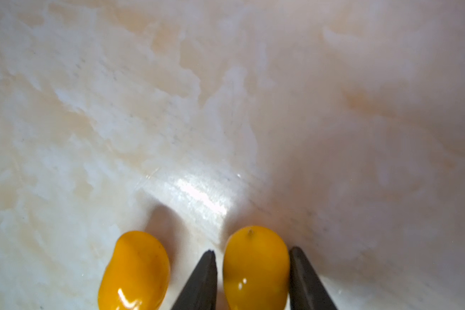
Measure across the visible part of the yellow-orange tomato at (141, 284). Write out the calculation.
Actual size ≈ 2.6 cm
Edge pixels: (105, 270), (164, 294)
Size in pixels = √((164 − 105)² + (294 − 270)²) = 64 px
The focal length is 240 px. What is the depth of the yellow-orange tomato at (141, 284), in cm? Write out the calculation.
Depth = focal length × actual size / size in pixels = 240 × 2.6 / 64 = 9.8 cm
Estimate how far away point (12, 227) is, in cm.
13.0
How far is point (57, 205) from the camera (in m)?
0.12
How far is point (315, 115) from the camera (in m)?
0.09
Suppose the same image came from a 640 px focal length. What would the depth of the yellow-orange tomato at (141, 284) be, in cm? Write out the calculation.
Depth = focal length × actual size / size in pixels = 640 × 2.6 / 64 = 26.0 cm
